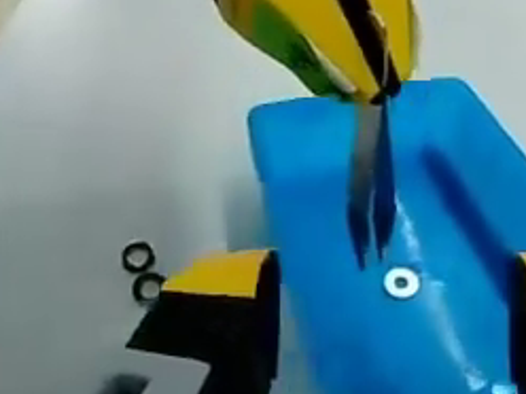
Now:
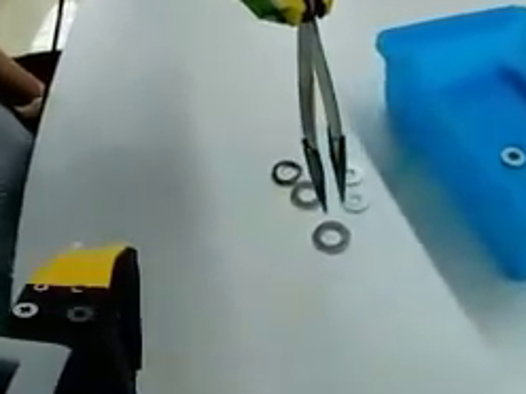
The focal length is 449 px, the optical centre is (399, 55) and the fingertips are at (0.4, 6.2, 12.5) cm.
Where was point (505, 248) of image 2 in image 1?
out of view
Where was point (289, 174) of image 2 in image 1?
[140, 260]
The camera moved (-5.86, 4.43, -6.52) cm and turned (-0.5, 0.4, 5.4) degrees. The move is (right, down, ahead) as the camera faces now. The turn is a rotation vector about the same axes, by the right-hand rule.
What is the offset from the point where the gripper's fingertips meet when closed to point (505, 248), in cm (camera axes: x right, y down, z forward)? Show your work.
In image 1: out of view, so can't triangulate
Depth by eye: about 18.9 cm
Right of the camera: about 4.9 cm
Down from the camera: about 8.9 cm
From the fingertips = (right, down, depth) - fingertips = (4.9, 8.9, 18.9) - (0.4, 6.2, 12.5) = (4.5, 2.7, 6.4) cm
Between the fingers? no
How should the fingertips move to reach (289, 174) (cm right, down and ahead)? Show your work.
In image 1: (140, 260)
Lens distortion: too large to triangulate
Depth by eye: about 24.5 cm
Right of the camera: about -6.3 cm
Down from the camera: about 6.8 cm
From the fingertips = (right, down, depth) - fingertips = (-6.3, 6.8, 24.5) - (0.4, 6.2, 12.5) = (-6.7, 0.6, 12.0) cm
Between the fingers? no
